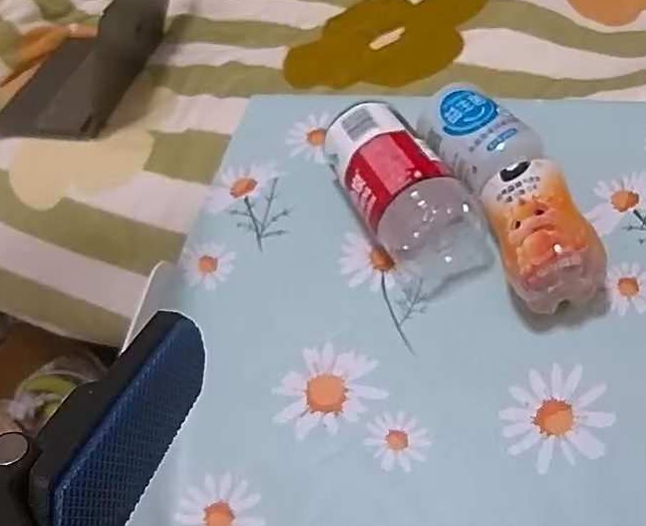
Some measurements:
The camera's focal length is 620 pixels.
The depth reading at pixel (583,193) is 16 inches.
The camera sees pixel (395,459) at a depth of 13 inches.
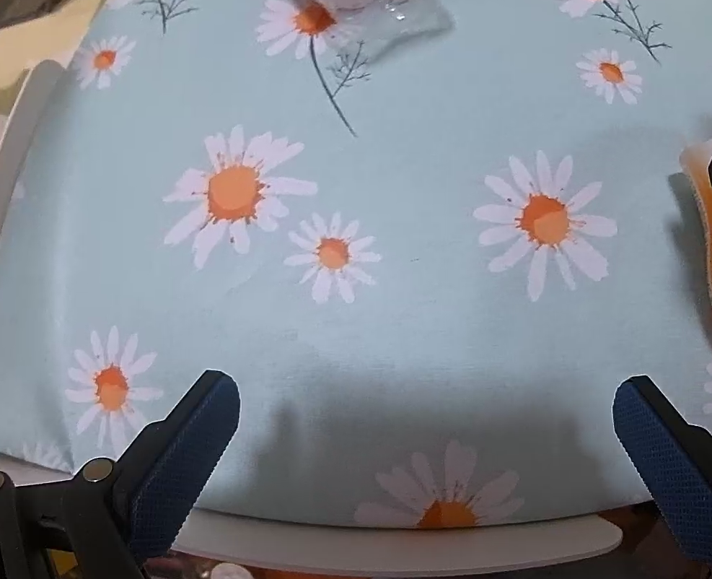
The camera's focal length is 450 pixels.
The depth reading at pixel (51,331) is 7 inches.
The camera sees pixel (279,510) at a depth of 6 inches.
